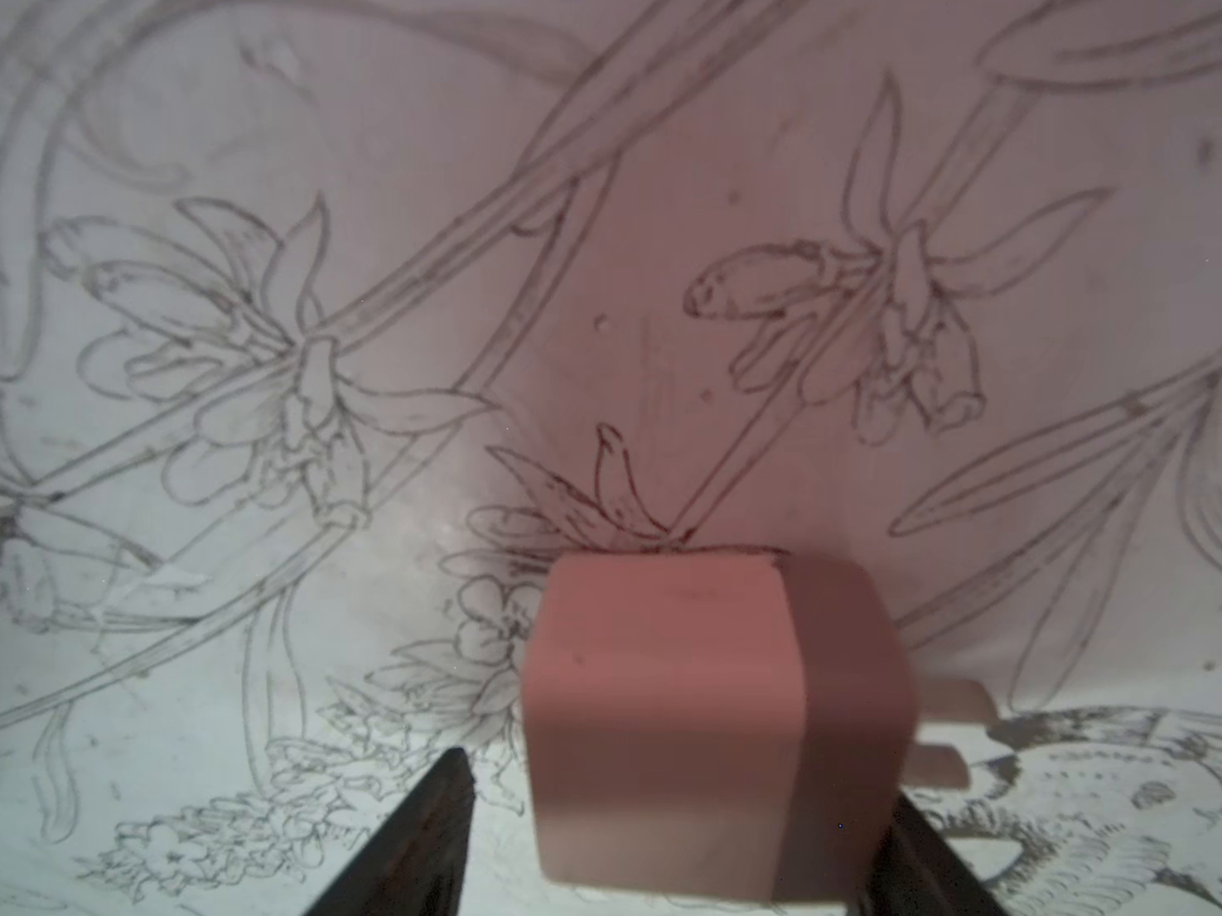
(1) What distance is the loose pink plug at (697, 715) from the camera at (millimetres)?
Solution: About 63 mm from the camera.
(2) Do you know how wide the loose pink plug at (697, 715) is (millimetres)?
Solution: roughly 44 mm
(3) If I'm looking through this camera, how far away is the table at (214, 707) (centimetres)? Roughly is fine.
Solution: Close to 10 cm.
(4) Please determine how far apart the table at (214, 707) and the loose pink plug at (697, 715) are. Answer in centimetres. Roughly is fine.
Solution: They're about 9 cm apart.
